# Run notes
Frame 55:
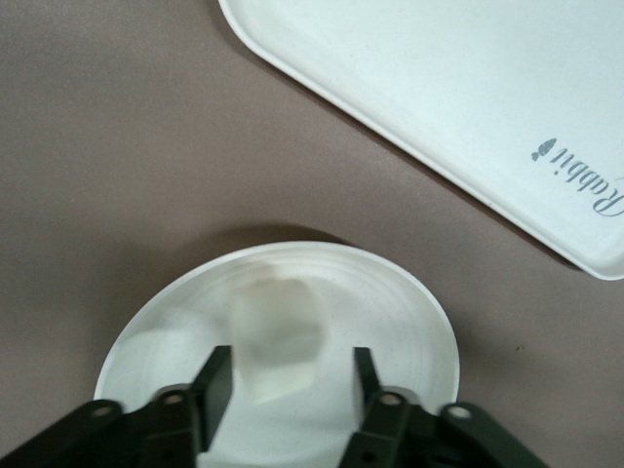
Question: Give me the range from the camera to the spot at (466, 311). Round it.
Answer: 0.24 meters

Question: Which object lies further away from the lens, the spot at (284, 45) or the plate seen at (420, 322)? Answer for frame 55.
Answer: the plate seen at (420, 322)

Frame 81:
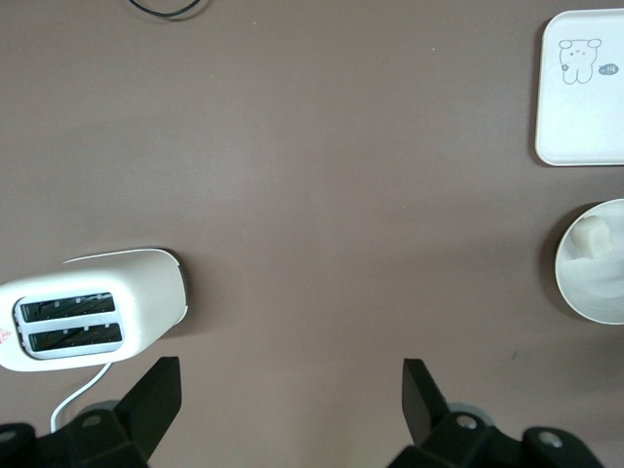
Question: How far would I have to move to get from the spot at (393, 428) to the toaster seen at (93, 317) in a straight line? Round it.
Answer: 0.51 meters

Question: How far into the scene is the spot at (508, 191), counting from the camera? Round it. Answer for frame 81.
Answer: 0.59 meters

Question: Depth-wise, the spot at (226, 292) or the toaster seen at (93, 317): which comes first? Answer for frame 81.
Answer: the toaster seen at (93, 317)

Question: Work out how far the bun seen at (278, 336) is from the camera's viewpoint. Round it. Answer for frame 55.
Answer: 0.20 meters

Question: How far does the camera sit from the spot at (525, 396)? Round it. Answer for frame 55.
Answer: 0.27 meters

